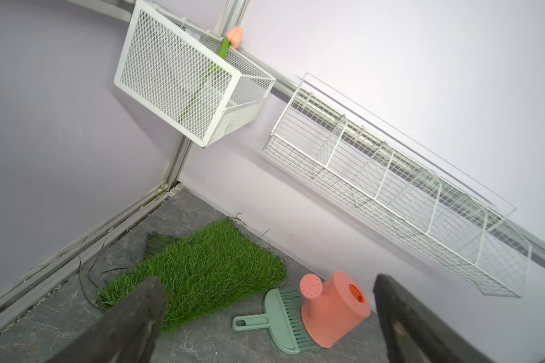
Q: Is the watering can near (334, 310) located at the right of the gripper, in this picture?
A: Yes
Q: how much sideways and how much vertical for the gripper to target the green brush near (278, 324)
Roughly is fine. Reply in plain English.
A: Move 30 millimetres right and 388 millimetres down.
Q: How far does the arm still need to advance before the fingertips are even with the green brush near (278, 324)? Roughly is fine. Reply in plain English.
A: 201 millimetres more.
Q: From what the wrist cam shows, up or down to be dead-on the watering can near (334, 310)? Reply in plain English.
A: The gripper should go down.
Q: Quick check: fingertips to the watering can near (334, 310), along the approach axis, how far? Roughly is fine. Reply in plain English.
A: 208 millimetres forward.
